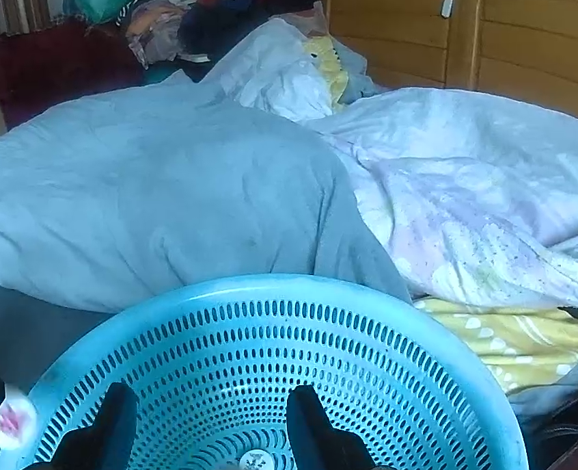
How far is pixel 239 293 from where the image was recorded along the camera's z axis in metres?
0.372

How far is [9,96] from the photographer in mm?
1328

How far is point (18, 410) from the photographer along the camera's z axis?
8.43 inches

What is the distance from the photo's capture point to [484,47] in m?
0.905

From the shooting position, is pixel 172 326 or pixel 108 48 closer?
pixel 172 326

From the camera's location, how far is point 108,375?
1.020ft

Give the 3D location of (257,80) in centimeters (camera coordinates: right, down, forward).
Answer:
(-7.7, -45.1, 116.8)

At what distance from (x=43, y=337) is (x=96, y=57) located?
1.383 m

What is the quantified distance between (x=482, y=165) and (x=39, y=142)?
3.515 ft

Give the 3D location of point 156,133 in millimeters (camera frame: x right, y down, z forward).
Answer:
(-312, -253, 970)

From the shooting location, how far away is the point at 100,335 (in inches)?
12.36

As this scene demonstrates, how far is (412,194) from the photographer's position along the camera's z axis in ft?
1.656

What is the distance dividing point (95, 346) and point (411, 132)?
58.7 centimetres

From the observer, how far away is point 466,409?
0.892 feet

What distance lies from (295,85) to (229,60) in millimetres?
495

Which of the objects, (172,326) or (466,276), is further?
(466,276)

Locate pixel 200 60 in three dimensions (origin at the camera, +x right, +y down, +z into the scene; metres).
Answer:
(-0.293, -0.639, 1.413)

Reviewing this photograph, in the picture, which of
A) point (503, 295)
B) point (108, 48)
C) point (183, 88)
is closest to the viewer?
point (503, 295)

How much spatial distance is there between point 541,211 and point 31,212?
0.834 meters

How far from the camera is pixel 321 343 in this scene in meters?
0.377

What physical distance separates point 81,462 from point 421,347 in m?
0.297

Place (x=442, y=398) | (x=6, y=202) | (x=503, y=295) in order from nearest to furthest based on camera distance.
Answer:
(x=442, y=398), (x=503, y=295), (x=6, y=202)

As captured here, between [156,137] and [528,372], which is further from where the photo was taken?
[156,137]
